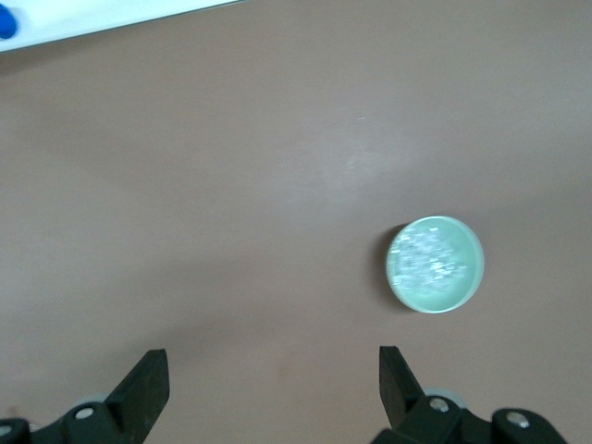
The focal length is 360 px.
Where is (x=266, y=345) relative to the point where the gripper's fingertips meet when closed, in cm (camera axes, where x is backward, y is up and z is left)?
(-36.1, -11.9, 3.5)

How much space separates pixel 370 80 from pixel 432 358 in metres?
0.44

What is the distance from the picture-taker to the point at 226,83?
512mm

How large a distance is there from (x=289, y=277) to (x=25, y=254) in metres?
0.37

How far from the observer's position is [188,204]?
509 mm

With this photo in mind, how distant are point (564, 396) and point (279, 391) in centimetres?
46.4

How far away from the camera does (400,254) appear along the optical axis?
512 millimetres

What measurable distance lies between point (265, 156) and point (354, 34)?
0.23 meters

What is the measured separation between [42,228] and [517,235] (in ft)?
2.31

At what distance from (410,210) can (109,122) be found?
1.484ft

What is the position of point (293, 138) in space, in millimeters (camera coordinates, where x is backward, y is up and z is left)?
(-523, 124, 6)

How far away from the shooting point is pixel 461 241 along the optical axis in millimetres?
518

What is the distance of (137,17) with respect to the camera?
19.32 inches

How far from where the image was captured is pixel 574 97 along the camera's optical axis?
0.57 m

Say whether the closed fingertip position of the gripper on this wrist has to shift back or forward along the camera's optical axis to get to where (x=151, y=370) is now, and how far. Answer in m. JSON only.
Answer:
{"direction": "back", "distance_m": 0.034}

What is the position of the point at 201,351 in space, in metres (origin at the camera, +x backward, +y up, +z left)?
(-0.515, -0.186, 0.140)

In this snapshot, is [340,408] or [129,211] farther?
[340,408]

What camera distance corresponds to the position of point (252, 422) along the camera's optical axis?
0.52 meters

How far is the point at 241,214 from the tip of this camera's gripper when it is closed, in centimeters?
36.8

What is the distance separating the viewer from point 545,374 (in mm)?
572

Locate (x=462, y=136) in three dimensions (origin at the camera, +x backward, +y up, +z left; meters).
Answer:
(-0.550, 0.135, -0.255)

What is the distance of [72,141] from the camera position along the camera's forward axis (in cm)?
49.1

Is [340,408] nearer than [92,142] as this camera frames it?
No

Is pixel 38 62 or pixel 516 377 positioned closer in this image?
pixel 38 62

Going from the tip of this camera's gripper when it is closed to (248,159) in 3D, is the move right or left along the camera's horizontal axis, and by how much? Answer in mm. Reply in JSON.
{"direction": "left", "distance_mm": 61}
